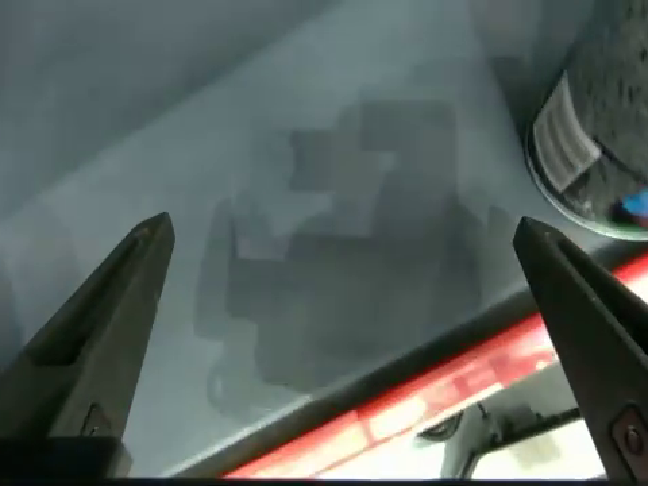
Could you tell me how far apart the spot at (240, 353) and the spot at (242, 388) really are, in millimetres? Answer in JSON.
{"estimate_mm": 13}
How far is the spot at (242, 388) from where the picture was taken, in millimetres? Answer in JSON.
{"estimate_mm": 162}
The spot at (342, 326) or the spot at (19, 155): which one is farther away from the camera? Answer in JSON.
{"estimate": "spot at (19, 155)"}
